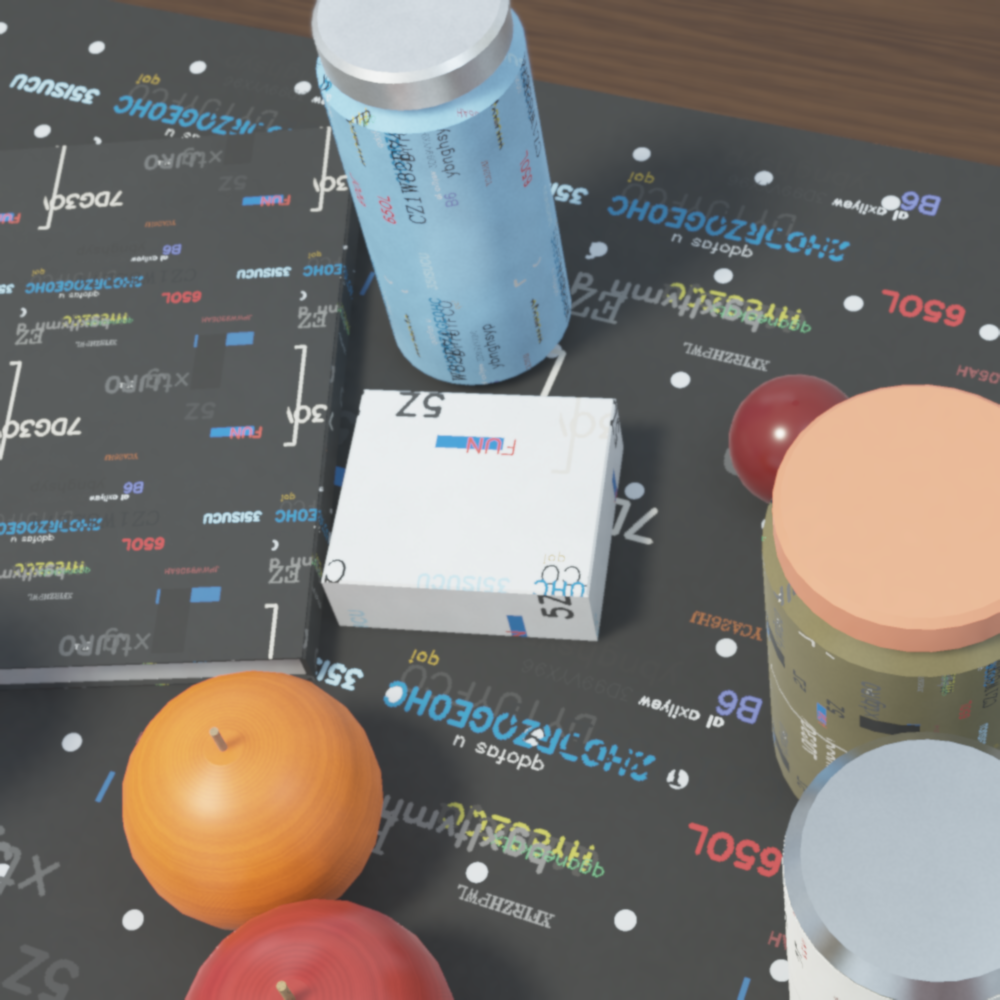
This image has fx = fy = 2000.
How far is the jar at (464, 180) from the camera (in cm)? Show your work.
Real span ≈ 6.1 cm
Edges: (354, 200), (546, 166)
Span in pixels = √((546 - 354)² + (200 - 166)²) = 195 px
Distance from the camera = focal length × real span / span in pixels = 2000 × 6.1 / 195 = 62.6 cm
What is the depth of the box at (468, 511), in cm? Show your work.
Real span ≈ 8.7 cm
Edges: (339, 504), (612, 520)
Span in pixels = √((612 - 339)² + (520 - 504)²) = 273 px
Distance from the camera = focal length × real span / span in pixels = 2000 × 8.7 / 273 = 63.7 cm
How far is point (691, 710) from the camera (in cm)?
61.3
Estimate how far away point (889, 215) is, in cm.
70.7
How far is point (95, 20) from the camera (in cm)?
82.0
